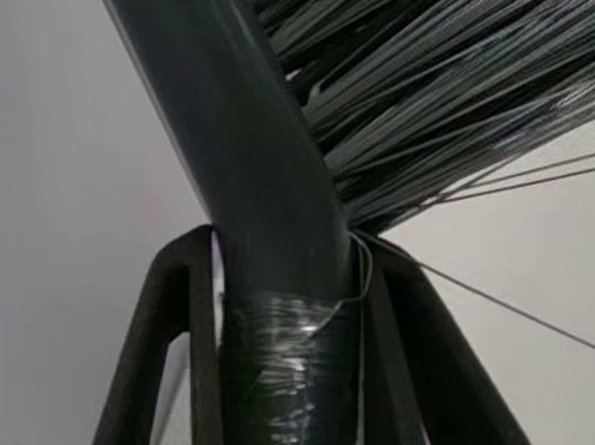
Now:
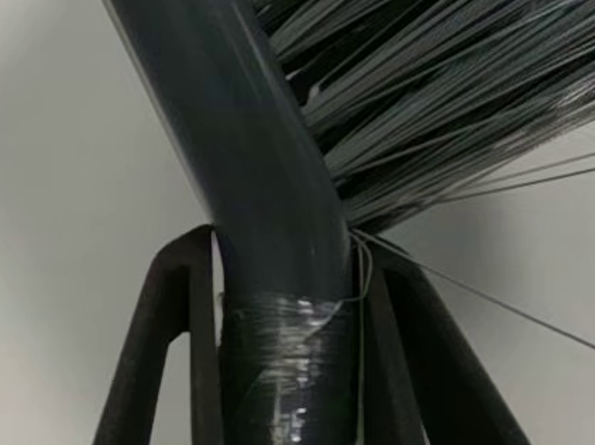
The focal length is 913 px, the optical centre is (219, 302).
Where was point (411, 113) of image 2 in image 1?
moved
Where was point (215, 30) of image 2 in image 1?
moved
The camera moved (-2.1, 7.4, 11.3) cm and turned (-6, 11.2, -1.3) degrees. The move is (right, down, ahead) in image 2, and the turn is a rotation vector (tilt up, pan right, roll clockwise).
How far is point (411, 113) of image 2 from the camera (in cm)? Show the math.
Same point in image 1: it moved, so can't triangulate
Estimated depth: about 14.5 cm
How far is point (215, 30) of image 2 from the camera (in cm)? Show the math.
Same point in image 1: it moved, so can't triangulate
Estimated depth: about 13.4 cm
